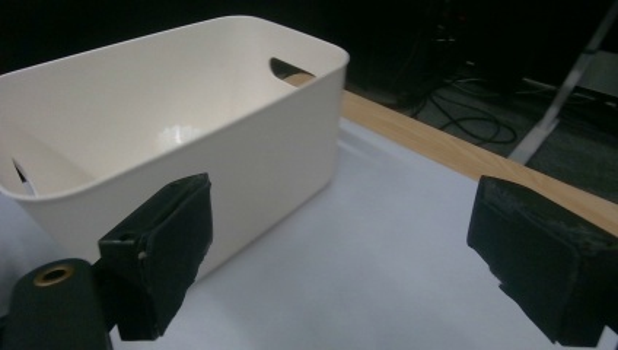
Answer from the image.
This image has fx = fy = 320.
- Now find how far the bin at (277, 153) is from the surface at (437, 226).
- around 0.184 metres
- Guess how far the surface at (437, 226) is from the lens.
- around 0.321 metres
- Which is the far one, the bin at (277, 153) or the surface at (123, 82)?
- the surface at (123, 82)
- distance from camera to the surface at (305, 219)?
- around 0.329 metres
